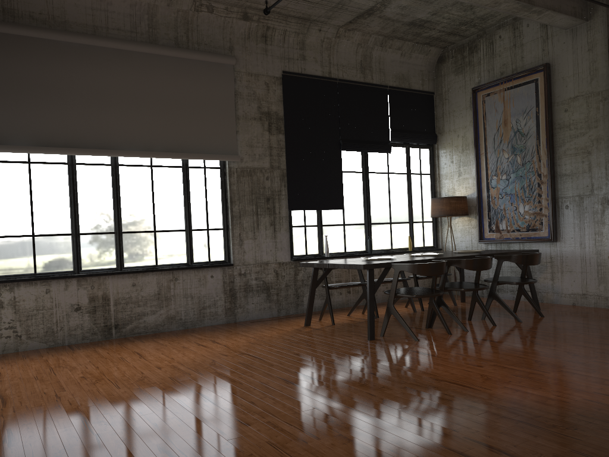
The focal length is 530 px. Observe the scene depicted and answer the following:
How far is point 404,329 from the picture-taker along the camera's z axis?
7529 mm

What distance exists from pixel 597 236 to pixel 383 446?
6897 mm

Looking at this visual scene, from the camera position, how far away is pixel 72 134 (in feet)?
25.0

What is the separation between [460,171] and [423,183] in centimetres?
80

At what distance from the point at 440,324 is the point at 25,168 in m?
6.40

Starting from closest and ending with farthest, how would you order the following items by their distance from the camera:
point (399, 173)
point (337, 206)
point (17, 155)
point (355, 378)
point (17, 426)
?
point (17, 426) → point (355, 378) → point (17, 155) → point (337, 206) → point (399, 173)

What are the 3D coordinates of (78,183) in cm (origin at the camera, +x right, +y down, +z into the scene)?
(-335, -92, 779)

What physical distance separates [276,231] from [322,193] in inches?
48.7

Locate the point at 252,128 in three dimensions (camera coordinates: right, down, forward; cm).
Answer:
(-91, -204, 919)

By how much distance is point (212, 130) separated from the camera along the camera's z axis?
28.7ft

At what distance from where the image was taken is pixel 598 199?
8605 mm

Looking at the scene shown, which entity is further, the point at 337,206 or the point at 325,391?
the point at 337,206

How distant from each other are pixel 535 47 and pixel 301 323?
642cm

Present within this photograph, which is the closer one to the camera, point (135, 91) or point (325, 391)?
point (325, 391)

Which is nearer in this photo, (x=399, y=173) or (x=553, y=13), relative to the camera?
(x=553, y=13)

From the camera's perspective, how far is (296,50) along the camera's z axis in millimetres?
9667

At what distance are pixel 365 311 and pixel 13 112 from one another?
635 cm

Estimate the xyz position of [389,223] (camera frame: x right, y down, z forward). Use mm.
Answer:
(1752, -456, 10898)

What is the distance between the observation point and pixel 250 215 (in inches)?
360

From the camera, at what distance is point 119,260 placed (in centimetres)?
806

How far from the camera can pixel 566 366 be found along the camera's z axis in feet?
17.0

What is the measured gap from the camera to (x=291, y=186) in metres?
9.59

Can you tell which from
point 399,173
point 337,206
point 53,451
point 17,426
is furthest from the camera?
point 399,173
